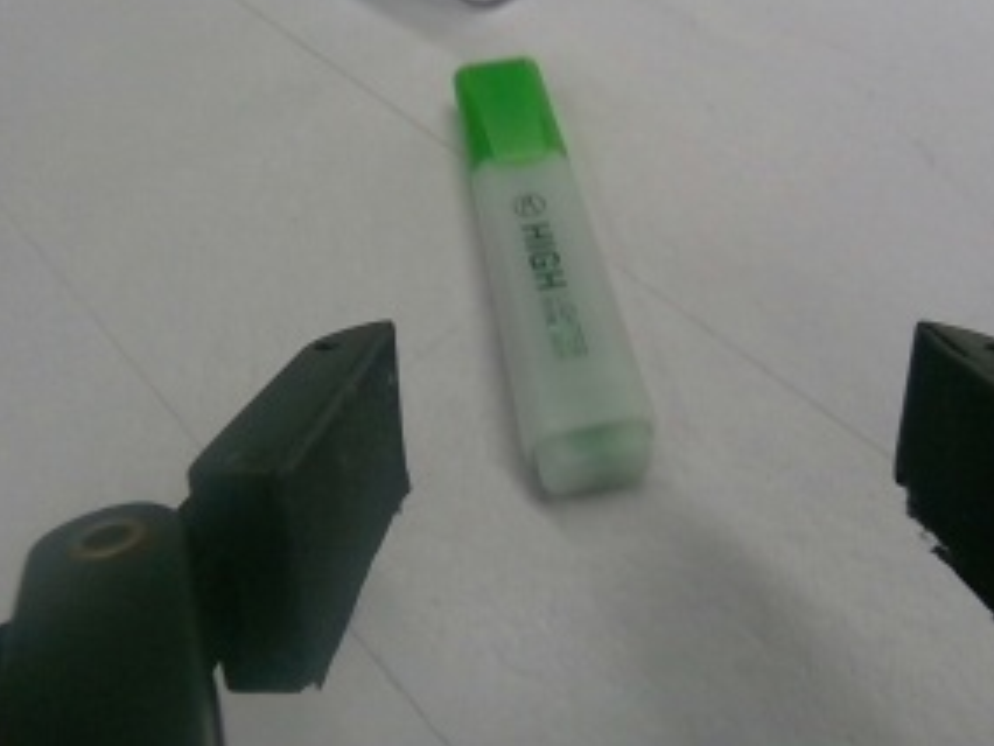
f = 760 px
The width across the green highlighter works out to 25 millimetres.
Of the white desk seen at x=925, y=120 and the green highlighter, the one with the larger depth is the white desk.
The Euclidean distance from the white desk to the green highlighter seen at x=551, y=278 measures 124 millimetres.
